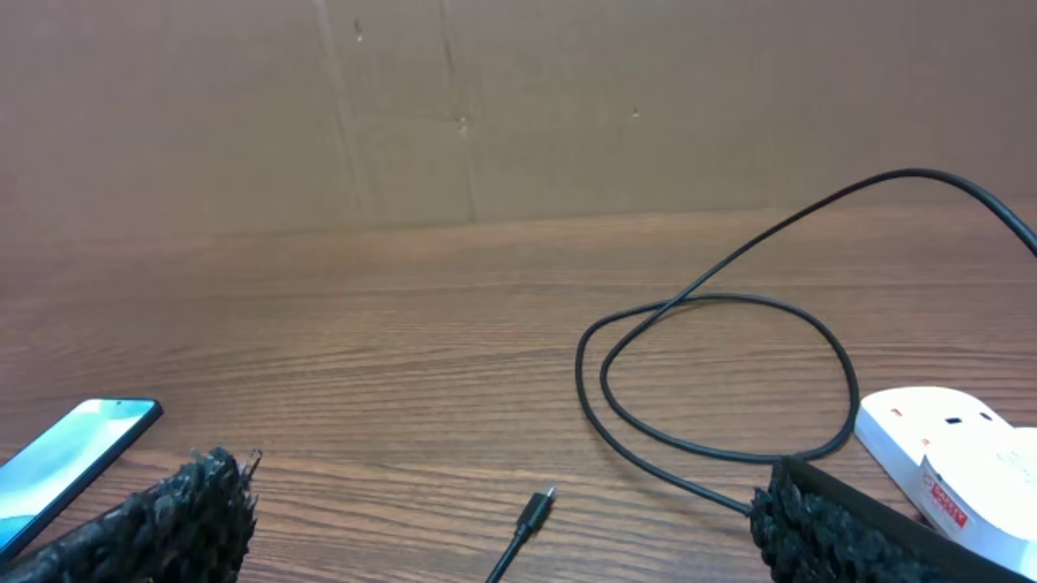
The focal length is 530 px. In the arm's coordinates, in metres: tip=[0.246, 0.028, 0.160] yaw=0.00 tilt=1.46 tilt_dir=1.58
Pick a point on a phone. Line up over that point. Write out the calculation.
Phone: at (52, 470)
Spot straight below the gripper: below the image
Offset right in the image ≈ -0.334 m
Offset up in the image ≈ 0.173 m
Image right, in the arm's axes = (cos(yaw), sin(yaw)) = (cos(0.00), sin(0.00)) = (1.000, 0.000)
Image up, in the arm's axes = (-sin(yaw), cos(yaw)) = (0.000, 1.000)
Move = offset right × image right + offset up × image up = -0.334 × (1.000, 0.000) + 0.173 × (0.000, 1.000) = (-0.334, 0.173) m
New position = tip + move = (0.246, 0.028) + (-0.334, 0.173) = (-0.088, 0.201) m
Distance to move = √((-0.334)² + 0.173²) = 0.376 m
Lined up before the move (within 0.02 m)? 0.376 ≥ 0.02, so no
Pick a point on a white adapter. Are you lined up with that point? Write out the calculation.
White adapter: at (956, 455)
Spot straight below the gripper: below the image
Offset right in the image ≈ 0.191 m
Offset up in the image ≈ 0.106 m
Image right, in the arm's axes = (cos(yaw), sin(yaw)) = (cos(0.00), sin(0.00)) = (1.000, 0.000)
Image up, in the arm's axes = (-sin(yaw), cos(yaw)) = (0.000, 1.000)
Move = offset right × image right + offset up × image up = 0.191 × (1.000, 0.000) + 0.106 × (0.000, 1.000) = (0.191, 0.106) m
New position = tip + move = (0.246, 0.028) + (0.191, 0.106) = (0.437, 0.134) m
Distance to move = √(0.191² + 0.106²) = 0.218 m
Lined up (within 0.02 m)? 0.218 ≥ 0.02, so no
